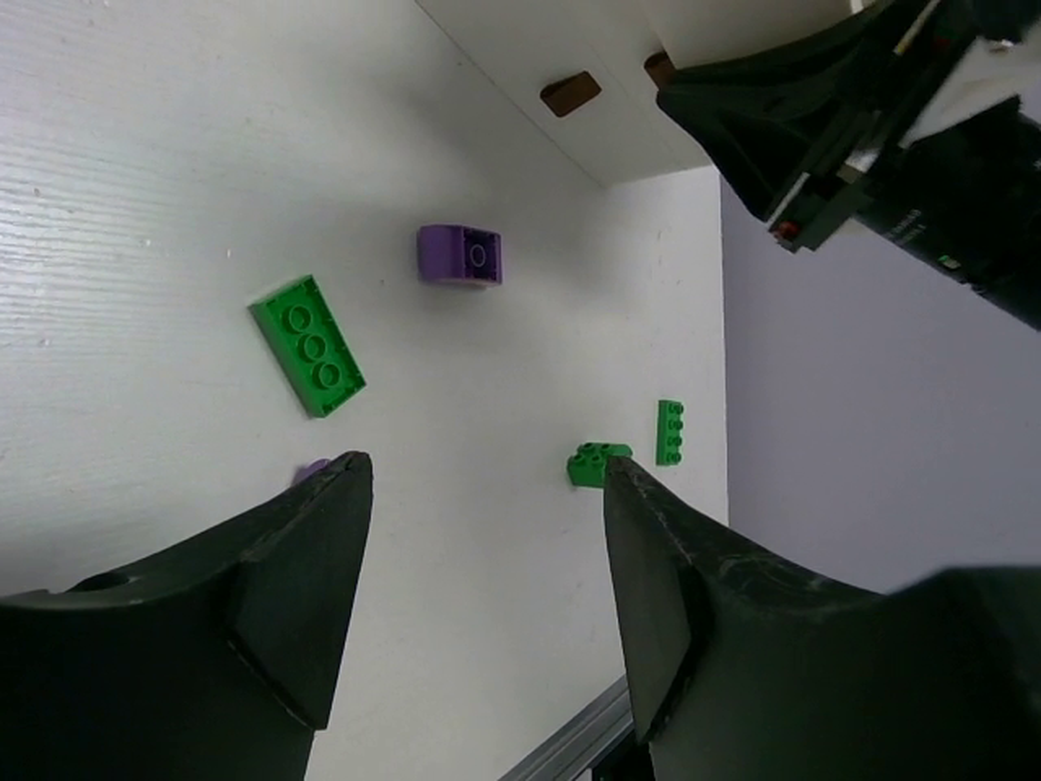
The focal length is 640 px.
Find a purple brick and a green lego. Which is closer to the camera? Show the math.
Purple brick: pixel (457, 253), depth ≈ 37.4 cm
Green lego: pixel (295, 318), depth ≈ 30.9 cm
Compare the depths: 30.9 < 37.4
Closer to the camera: green lego
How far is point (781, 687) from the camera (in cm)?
5.5
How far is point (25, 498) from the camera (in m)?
0.230
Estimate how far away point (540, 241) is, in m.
0.471
